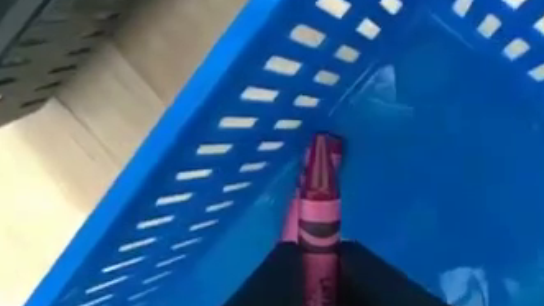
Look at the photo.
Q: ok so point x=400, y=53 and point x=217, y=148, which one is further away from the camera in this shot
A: point x=400, y=53
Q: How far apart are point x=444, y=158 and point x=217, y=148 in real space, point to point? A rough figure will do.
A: 6 centimeters
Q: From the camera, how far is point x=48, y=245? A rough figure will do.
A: 17 centimeters
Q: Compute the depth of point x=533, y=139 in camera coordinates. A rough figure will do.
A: 12 centimeters
